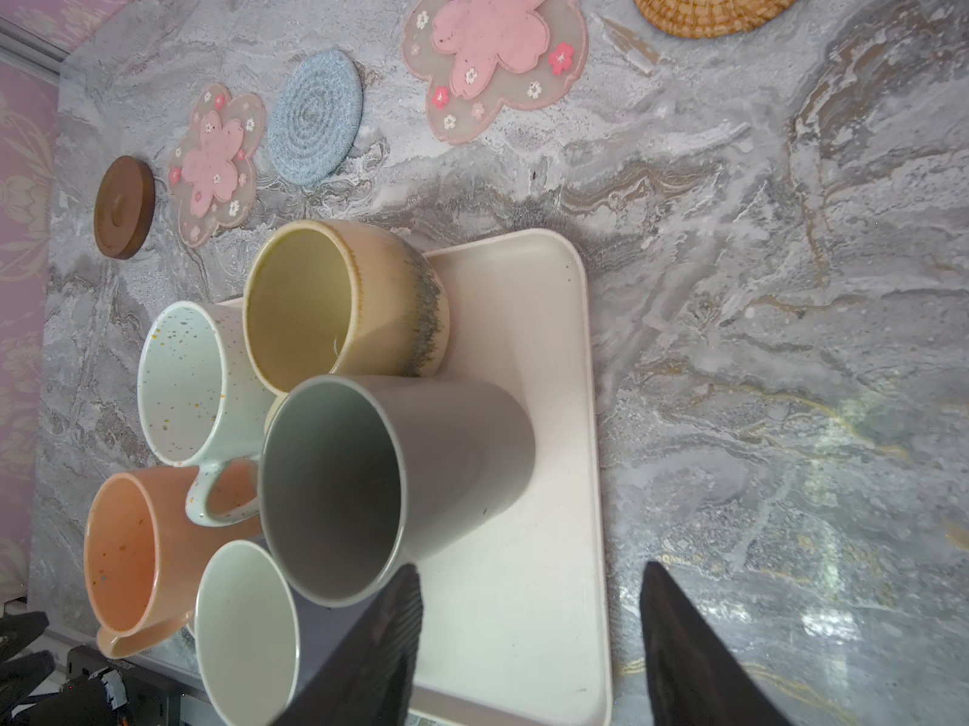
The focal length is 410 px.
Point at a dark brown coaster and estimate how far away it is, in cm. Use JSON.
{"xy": [126, 198], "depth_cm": 46.0}
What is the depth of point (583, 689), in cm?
22.0
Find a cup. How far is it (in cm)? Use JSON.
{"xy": [416, 449], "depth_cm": 14.9}
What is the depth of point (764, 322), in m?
0.20
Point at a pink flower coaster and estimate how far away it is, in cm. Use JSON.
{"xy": [211, 160], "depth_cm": 40.6}
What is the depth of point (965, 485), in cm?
16.6
